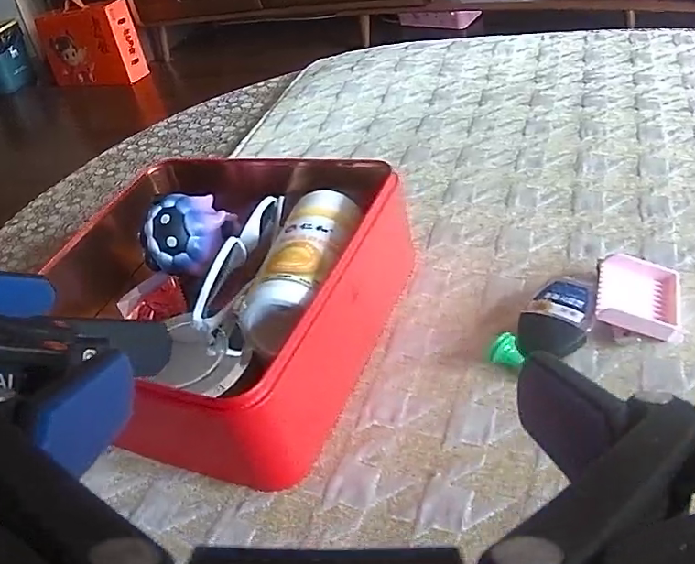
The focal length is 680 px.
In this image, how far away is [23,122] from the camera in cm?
230.9

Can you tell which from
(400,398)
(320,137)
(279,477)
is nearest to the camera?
(279,477)

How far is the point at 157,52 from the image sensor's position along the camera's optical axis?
2.366 metres

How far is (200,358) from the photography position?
13.00 inches

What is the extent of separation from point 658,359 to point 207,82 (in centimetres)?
199.5

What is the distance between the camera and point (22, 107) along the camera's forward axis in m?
2.439

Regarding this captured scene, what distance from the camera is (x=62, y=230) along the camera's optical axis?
54.8 cm

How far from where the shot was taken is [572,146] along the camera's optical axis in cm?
46.0

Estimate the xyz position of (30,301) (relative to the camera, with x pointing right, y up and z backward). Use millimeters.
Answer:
(-117, -10, -234)

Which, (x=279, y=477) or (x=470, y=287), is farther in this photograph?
(x=470, y=287)

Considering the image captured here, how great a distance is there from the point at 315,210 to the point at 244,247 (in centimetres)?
4.3

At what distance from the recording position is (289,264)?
1.065 ft

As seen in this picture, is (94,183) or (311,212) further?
(94,183)

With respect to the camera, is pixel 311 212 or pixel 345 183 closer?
pixel 311 212

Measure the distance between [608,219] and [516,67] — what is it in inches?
9.38

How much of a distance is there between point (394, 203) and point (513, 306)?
84 millimetres

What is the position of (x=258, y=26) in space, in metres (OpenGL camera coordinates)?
(-0.322, 0.924, -2.342)

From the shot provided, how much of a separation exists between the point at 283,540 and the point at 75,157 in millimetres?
1878

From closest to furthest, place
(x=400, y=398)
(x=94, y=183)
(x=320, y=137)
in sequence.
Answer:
(x=400, y=398) → (x=320, y=137) → (x=94, y=183)

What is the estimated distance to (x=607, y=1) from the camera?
150.5 cm

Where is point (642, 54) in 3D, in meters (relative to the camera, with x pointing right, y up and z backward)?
(0.266, 0.196, -0.545)

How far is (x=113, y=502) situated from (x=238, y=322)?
11.0cm

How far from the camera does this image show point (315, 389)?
30.2 cm
